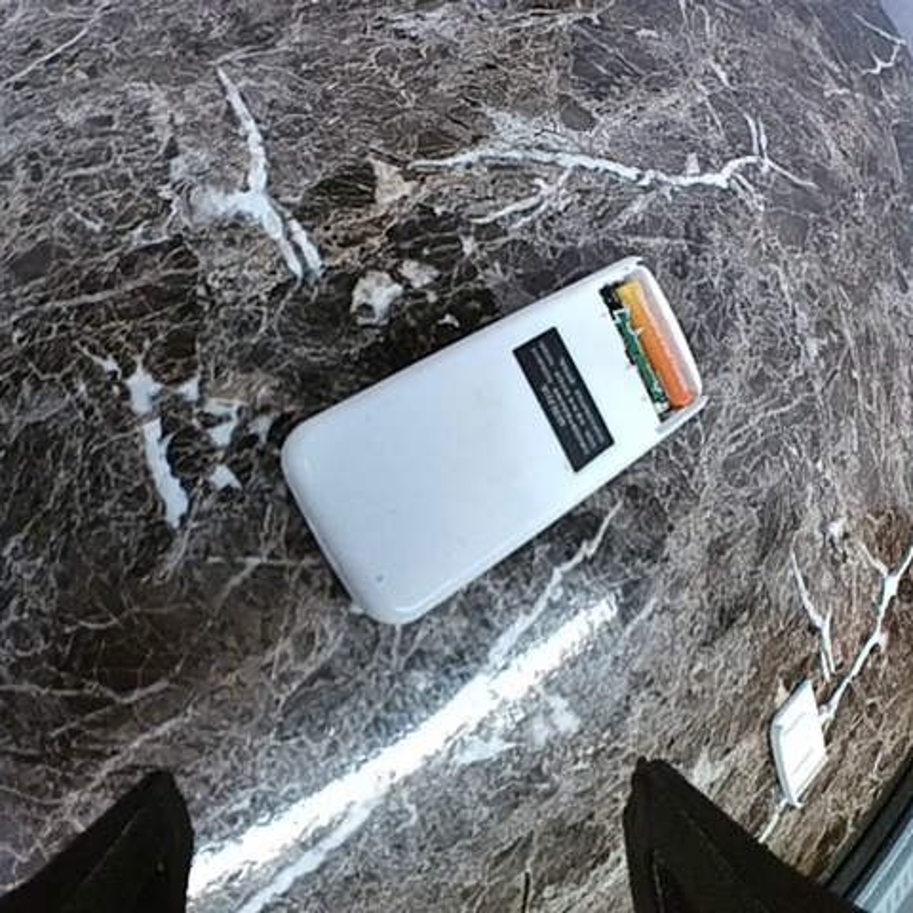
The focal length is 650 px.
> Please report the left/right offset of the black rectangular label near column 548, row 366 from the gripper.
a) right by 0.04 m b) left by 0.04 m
a
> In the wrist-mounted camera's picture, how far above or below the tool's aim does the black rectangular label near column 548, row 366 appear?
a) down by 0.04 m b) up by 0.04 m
b
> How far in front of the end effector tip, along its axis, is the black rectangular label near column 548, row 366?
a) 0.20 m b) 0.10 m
b
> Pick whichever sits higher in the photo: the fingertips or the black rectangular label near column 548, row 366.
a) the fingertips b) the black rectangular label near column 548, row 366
b
